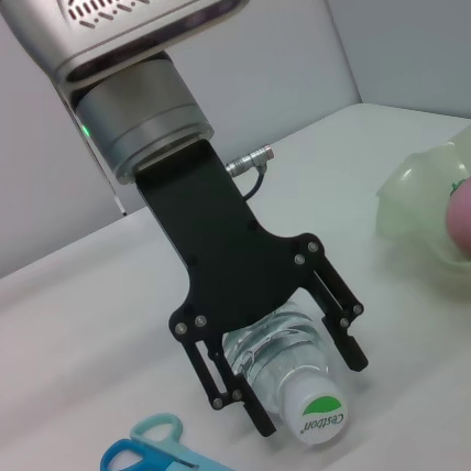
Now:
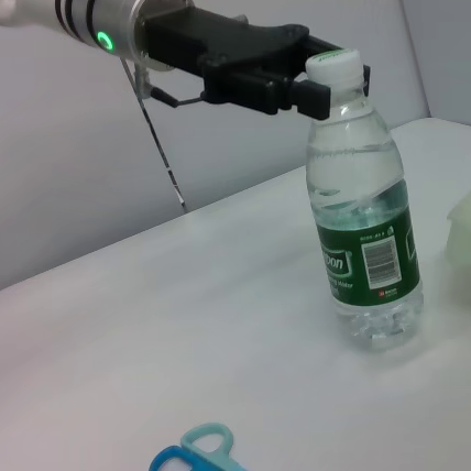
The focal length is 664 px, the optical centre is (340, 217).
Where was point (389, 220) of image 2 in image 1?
moved
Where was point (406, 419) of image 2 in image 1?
[347, 388]
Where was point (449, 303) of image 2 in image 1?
[384, 276]
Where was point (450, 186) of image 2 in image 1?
[381, 166]
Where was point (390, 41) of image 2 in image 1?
[313, 29]
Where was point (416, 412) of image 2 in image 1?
[356, 379]
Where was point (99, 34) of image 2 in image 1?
moved
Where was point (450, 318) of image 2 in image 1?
[385, 290]
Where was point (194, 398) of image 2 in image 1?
[140, 392]
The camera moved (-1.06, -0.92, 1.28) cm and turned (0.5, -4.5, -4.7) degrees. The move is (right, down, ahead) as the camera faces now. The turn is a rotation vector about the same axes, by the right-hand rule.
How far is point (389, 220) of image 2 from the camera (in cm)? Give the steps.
In image 1: it moved, so can't triangulate
Depth by eye ~ 40.6 cm
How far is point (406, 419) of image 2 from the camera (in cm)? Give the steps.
In image 1: (347, 388)
Lens distortion: small
Corrected for the turn = (347, 388) rotated by (-0.5, 4.5, 4.7) degrees = (385, 397)
Shift in y = 397 - 419 = -22 px
Pixels from centre = 397 - 217 = 180 px
Depth = (focal length * move down - pixels from centre * move ahead) / shift = (664 * (-0.92) - 180 * 1.28) / (-22) = (-610.88 - 230.4) / (-22) = -841.28 / (-22) = 38.2 cm
